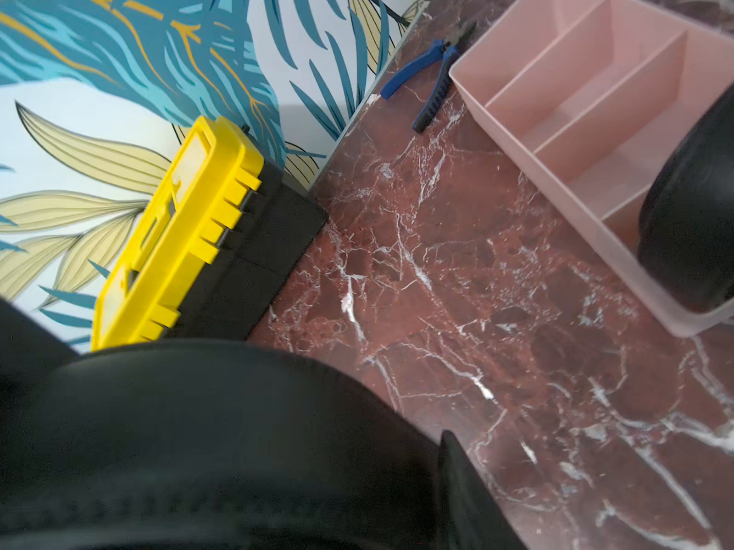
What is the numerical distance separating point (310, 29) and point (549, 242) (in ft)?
1.588

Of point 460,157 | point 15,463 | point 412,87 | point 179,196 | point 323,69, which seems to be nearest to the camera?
point 15,463

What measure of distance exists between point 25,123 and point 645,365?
688 mm

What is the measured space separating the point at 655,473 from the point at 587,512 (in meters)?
0.050

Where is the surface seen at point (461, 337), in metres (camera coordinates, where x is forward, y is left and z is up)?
(0.299, -0.093, -0.056)

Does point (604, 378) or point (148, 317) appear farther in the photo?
point (148, 317)

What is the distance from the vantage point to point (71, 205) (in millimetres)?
463

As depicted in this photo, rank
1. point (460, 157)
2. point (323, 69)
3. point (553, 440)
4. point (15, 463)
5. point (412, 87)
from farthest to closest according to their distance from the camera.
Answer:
point (323, 69), point (412, 87), point (460, 157), point (553, 440), point (15, 463)

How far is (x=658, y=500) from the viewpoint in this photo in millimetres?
188

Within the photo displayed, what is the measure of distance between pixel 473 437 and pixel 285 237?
0.341 meters

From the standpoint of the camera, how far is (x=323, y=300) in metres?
0.444

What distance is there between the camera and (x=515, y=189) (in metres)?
0.306

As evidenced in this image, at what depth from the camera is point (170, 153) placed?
48.9 cm

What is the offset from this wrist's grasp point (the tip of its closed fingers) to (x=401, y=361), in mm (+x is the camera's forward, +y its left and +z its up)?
(239, -33, -38)

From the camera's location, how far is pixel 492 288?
292mm

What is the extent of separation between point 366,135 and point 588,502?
1.561ft

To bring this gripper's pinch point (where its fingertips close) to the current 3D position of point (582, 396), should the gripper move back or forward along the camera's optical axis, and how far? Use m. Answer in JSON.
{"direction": "forward", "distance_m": 0.130}

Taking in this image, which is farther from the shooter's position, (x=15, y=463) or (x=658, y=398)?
(x=658, y=398)

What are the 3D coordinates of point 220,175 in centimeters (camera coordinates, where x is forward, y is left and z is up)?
(37.1, 17.1, 10.9)

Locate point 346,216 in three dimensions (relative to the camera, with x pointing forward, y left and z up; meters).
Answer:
(0.463, 0.029, 0.082)

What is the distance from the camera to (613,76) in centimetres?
27.5

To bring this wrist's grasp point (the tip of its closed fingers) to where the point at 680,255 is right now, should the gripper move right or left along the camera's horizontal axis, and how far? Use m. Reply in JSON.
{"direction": "right", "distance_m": 0.128}

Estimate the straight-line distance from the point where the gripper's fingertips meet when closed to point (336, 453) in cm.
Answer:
3.5

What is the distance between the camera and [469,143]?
358 millimetres

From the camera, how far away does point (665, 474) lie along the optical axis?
18.9cm

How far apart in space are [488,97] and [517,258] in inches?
6.89

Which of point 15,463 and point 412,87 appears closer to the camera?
point 15,463
